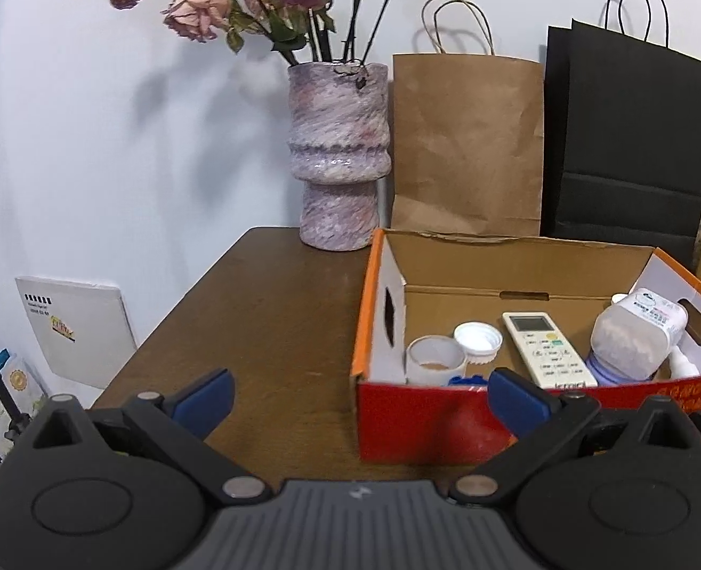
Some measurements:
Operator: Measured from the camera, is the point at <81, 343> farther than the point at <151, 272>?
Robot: yes
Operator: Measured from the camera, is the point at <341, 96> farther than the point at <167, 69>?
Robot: no
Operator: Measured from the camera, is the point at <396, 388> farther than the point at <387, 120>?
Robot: no
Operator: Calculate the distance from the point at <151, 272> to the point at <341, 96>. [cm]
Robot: 53.1 cm
